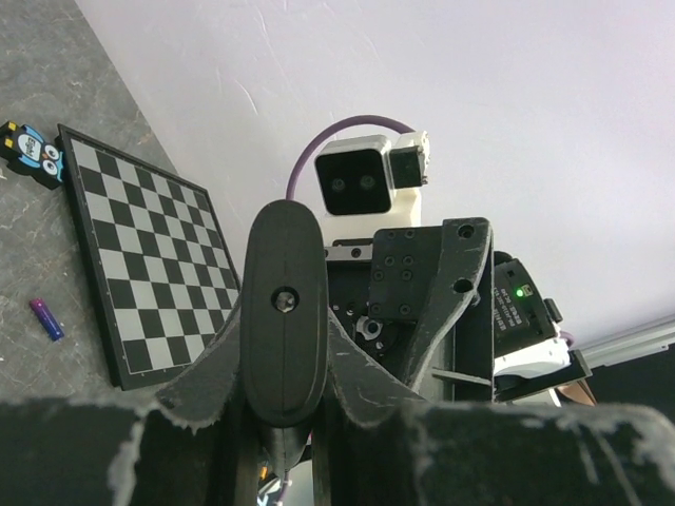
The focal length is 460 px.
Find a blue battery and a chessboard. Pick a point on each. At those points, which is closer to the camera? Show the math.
Blue battery: at (45, 319), depth ~ 41.8 cm
Chessboard: at (155, 286), depth ~ 56.0 cm
Depths: 41.8 < 56.0
Closer to the camera: blue battery
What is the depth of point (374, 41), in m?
0.701
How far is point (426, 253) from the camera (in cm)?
23.6
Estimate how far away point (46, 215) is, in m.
0.481
